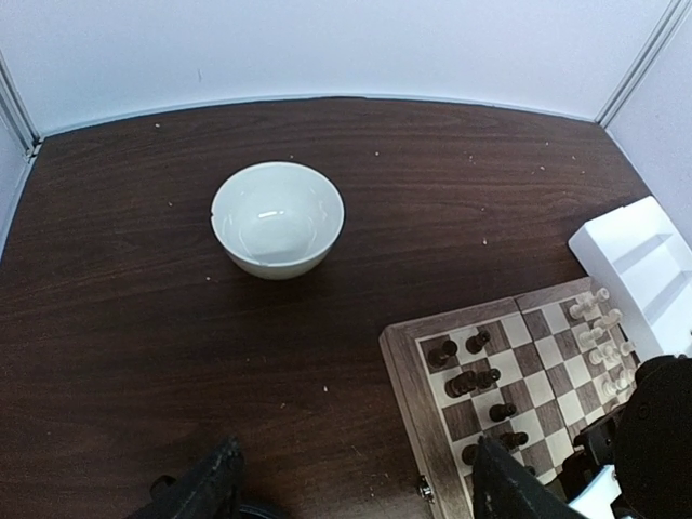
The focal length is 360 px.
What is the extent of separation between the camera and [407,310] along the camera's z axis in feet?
1.151

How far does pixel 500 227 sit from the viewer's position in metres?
0.432

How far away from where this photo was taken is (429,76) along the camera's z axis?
0.547 m

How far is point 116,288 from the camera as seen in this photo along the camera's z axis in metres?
0.309

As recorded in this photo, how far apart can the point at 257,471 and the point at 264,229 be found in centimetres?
22.3

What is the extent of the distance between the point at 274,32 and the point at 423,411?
1.634 ft

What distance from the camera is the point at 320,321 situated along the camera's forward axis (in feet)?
1.084

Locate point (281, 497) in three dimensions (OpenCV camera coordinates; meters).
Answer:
(-0.059, 0.181, 0.246)

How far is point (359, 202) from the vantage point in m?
0.411

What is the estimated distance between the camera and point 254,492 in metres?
0.244

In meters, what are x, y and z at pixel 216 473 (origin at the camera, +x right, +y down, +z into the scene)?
(-0.033, 0.049, 0.073)

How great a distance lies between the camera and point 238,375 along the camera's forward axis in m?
0.292

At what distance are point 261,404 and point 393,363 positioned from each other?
11.7cm

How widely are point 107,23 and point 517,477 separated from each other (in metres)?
0.582

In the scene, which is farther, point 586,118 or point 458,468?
point 586,118

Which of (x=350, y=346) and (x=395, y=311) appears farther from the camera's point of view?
(x=395, y=311)

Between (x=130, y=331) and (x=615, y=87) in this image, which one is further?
(x=615, y=87)

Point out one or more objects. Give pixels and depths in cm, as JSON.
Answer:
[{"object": "white bowl", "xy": [278, 220], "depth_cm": 35.4}, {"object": "table", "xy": [131, 325], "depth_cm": 29.4}]
